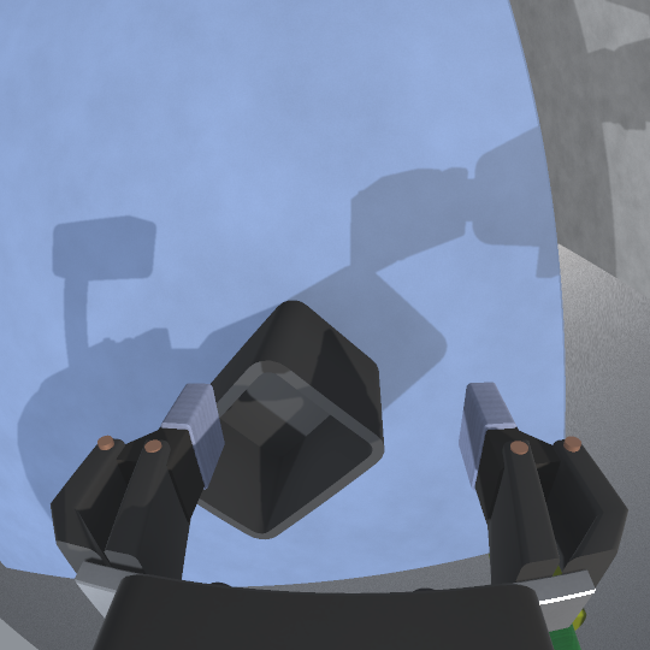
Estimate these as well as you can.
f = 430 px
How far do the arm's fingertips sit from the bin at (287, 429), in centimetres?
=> ~13.1 cm
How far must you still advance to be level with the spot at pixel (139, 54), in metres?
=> ~0.101 m
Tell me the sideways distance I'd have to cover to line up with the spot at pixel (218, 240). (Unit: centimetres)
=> 6.6 cm left
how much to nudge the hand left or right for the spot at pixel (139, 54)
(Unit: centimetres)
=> 10.6 cm left
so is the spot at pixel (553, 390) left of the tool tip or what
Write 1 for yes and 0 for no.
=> 0
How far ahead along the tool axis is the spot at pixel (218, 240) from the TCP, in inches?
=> ~4.0 in
